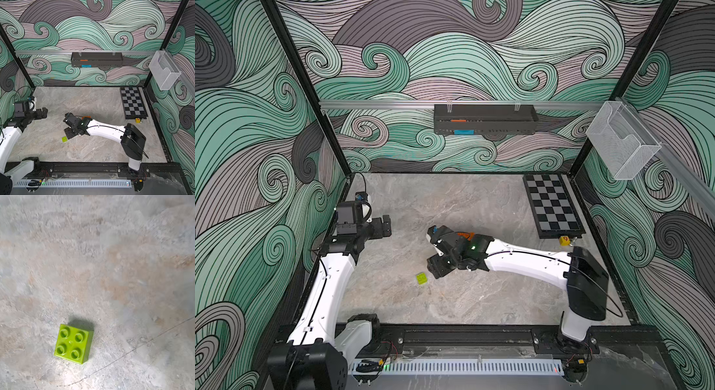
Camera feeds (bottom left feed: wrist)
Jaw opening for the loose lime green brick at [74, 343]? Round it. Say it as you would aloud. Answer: Four centimetres.
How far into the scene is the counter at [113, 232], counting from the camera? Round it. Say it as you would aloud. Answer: Twenty-one centimetres.
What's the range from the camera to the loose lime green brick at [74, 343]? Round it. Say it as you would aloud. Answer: Twenty centimetres.
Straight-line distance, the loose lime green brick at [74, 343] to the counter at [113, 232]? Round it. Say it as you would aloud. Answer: Twelve centimetres.
